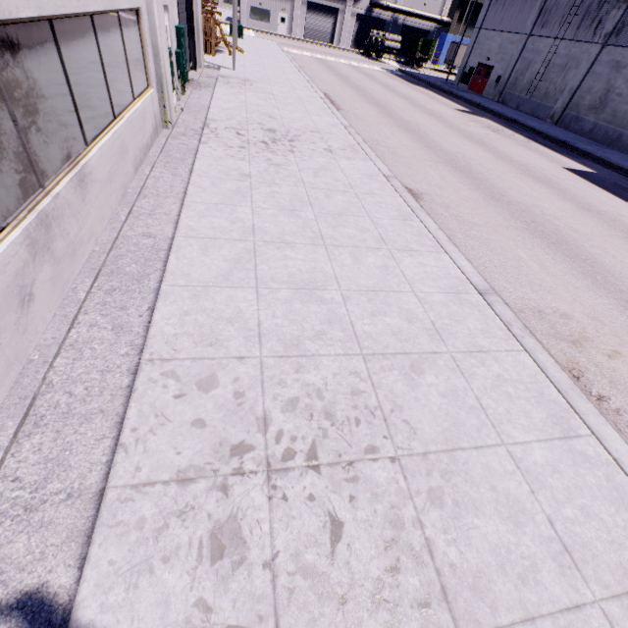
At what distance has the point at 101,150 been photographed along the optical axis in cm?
488

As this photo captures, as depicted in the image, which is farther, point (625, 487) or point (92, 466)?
point (625, 487)

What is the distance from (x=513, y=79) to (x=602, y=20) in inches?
288

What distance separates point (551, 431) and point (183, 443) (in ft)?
13.0

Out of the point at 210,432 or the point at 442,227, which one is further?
the point at 442,227

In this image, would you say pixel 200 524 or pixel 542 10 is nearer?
pixel 200 524

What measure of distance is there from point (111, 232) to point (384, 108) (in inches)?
738

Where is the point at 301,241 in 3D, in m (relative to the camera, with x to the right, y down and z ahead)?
(-0.22, -1.29, 5.60)

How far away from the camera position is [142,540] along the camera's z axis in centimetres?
227

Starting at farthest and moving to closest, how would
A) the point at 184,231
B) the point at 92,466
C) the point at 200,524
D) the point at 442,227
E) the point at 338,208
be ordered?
1. the point at 442,227
2. the point at 338,208
3. the point at 184,231
4. the point at 92,466
5. the point at 200,524

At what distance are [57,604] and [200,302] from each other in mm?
2894

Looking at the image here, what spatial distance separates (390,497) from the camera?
109 inches

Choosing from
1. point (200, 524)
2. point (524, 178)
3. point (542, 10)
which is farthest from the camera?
point (542, 10)

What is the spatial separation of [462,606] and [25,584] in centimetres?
306

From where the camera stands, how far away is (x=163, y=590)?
2102 millimetres

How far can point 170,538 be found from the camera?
2305 mm

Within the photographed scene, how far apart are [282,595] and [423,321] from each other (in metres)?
3.54

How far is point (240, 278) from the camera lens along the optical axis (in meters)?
4.59

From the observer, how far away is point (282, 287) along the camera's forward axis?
15.0 ft

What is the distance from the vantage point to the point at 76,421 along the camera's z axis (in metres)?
2.91

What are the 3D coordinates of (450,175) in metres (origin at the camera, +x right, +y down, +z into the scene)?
(4.82, -4.88, 11.05)

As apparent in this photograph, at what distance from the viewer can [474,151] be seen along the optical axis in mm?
14344

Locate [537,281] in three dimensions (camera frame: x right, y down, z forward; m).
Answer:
(4.69, -0.69, 6.60)
